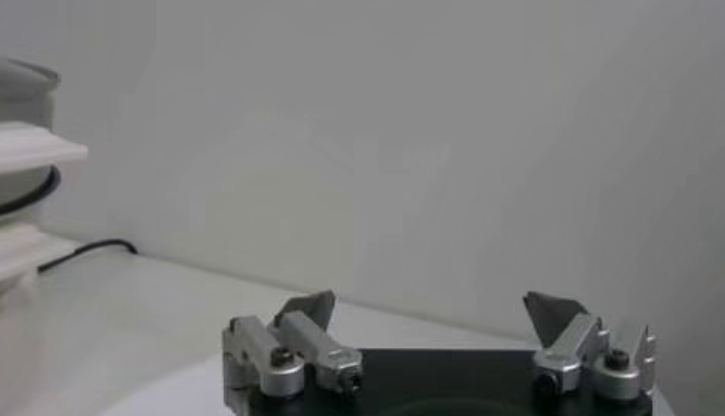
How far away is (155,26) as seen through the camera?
1.882 ft

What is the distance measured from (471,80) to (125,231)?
0.443 meters

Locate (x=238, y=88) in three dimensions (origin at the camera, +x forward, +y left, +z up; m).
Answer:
(0.566, 0.136, 0.132)

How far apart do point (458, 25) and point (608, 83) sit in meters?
0.158

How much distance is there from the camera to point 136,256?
62.4cm

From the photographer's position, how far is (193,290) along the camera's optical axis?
563 millimetres

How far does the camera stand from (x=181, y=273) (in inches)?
23.41

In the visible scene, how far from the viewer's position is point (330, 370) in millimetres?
144

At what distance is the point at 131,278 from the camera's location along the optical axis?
572 mm

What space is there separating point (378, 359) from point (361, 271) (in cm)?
41.1

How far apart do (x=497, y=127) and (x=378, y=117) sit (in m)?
0.125

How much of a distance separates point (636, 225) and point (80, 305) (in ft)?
1.802

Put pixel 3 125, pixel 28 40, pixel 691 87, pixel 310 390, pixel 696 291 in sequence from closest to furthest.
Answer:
pixel 310 390 → pixel 3 125 → pixel 691 87 → pixel 696 291 → pixel 28 40

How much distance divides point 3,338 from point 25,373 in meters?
0.047

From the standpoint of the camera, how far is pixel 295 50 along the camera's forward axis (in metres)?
0.542

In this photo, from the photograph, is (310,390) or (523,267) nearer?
(310,390)

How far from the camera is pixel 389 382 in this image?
0.150 m

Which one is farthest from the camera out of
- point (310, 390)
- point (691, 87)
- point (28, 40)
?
point (28, 40)

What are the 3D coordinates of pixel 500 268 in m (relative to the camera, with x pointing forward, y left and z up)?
(0.538, -0.150, -0.066)

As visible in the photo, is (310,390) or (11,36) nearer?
(310,390)

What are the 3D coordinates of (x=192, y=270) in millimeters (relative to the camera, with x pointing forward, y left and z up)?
(606, 195, -71)

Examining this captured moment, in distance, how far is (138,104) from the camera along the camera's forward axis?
595 millimetres

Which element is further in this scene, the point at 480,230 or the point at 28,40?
the point at 28,40
